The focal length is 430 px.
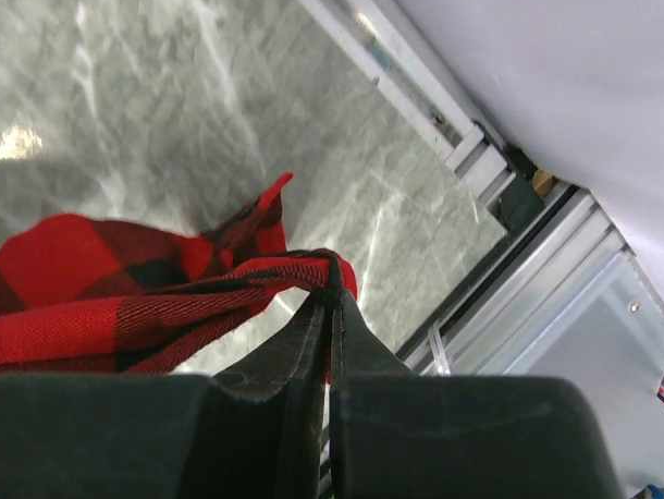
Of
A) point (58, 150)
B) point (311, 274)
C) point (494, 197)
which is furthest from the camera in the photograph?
point (494, 197)

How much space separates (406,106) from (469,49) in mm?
47

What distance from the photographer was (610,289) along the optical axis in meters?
0.340

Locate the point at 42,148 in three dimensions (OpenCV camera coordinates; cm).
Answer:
(-12.1, -4.2, 18.2)

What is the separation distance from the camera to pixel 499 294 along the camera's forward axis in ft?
1.002

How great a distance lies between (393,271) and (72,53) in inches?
7.62

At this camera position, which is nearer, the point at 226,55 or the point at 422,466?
the point at 422,466

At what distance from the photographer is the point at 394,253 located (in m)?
0.261

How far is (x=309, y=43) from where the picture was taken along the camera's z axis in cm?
19.6

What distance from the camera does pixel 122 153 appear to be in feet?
0.629

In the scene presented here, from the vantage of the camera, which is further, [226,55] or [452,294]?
[452,294]

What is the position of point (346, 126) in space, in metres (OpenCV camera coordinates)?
(0.008, -0.062, 0.218)

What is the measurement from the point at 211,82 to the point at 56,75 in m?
0.060

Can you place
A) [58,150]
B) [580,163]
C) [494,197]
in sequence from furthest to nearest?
[494,197]
[580,163]
[58,150]

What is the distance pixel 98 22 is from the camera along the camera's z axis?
0.169 meters

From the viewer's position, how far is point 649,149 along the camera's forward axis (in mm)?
193

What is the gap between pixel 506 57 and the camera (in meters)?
0.212

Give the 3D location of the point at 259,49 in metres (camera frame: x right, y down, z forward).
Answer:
(-0.032, -0.089, 0.190)

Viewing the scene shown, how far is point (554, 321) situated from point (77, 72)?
346mm

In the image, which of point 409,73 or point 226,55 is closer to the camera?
point 226,55

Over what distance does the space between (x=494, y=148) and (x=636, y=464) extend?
48.2 cm

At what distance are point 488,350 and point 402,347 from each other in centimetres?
6.9

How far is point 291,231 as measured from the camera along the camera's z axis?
0.764 feet
